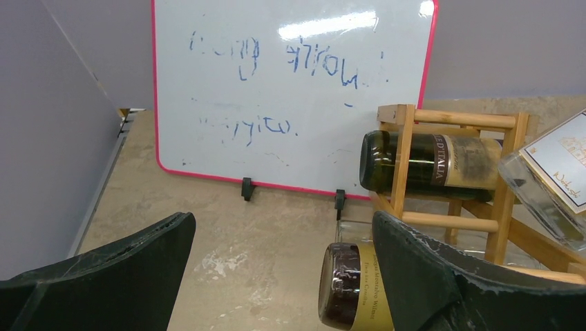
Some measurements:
The wine rack @ <405, 120> remains still. In the picture, must the wine bottle @ <452, 172> travel down or up to get to it?
Answer: up
Name the horizontal side of the gripper, as seen in the picture, where the wine rack @ <405, 120> is.
Answer: right
For the gripper to distance itself from the wine bottle @ <452, 172>, does it need to move left or right?
Answer: left
Would the fingertips overshoot the level of the wine bottle @ <452, 172> were the gripper moved 30 cm forward along its axis? Write 1 for yes and 0 for no.
Answer: 1
Does forward motion of 30 cm put the gripper's fingertips on the far side of the point level with the wine rack @ <405, 120>? Write 1 for yes and 0 for no.
Answer: 1
